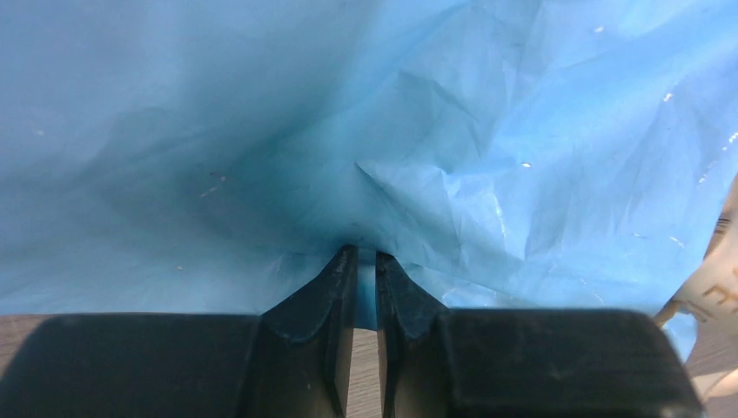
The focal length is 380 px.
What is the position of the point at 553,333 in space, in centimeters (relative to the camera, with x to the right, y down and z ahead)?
(1.6, 1.1, 3.3)

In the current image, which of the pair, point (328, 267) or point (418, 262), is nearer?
point (328, 267)

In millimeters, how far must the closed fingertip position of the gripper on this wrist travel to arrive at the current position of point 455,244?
40

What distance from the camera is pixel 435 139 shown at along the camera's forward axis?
0.146 m

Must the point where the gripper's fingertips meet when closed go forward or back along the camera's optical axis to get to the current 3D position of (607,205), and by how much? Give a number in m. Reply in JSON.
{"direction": "forward", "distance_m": 0.040}

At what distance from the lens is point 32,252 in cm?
11.1

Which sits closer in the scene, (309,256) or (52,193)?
(52,193)

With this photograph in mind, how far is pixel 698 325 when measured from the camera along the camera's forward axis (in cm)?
24.5

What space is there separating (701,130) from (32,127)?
27.9cm

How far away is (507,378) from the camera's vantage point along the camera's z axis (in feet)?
0.099

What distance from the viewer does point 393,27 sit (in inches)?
4.99

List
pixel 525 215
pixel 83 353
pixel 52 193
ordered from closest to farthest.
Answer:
1. pixel 83 353
2. pixel 52 193
3. pixel 525 215

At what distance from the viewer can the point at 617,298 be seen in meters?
0.211

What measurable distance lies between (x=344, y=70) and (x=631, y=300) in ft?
0.679

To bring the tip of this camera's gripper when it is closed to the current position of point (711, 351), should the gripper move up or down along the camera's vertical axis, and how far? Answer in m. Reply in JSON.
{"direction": "down", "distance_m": 0.079}

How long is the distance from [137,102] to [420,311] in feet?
0.325

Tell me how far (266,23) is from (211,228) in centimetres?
7.0

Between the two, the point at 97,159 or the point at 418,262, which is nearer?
the point at 97,159

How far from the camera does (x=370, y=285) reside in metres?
0.155

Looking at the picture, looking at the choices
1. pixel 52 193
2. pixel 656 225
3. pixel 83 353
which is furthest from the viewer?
pixel 656 225

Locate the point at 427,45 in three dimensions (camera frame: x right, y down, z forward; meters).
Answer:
(0.021, -0.060, 0.136)

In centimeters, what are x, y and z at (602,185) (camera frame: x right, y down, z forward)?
(11.6, -1.3, 18.4)

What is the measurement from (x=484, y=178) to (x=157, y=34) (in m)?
0.126

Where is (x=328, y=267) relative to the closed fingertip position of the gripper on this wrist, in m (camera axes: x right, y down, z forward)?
(-0.010, 0.000, -0.031)

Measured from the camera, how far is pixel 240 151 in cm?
12.5

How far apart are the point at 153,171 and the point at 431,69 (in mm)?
101

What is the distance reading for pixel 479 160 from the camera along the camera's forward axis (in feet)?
0.512
